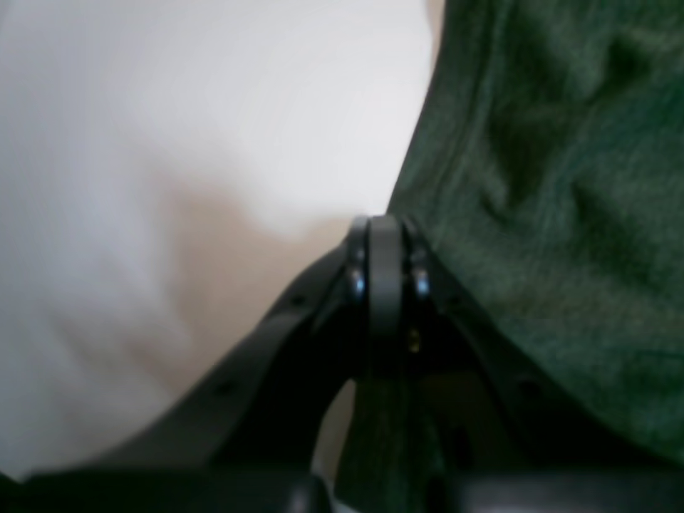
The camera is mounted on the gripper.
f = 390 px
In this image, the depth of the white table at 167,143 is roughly 0.201 metres.
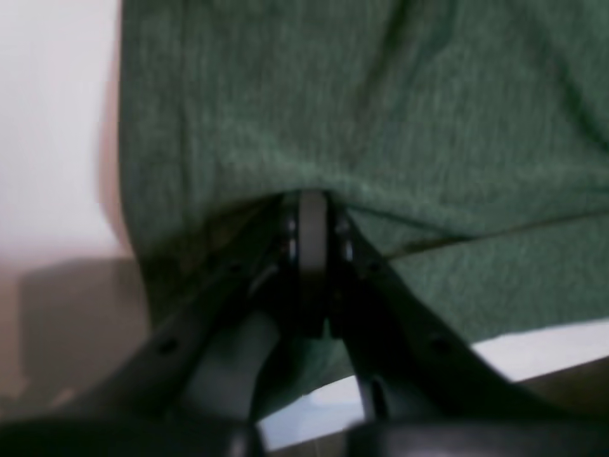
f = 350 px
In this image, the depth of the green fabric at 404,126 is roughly 0.125 metres.
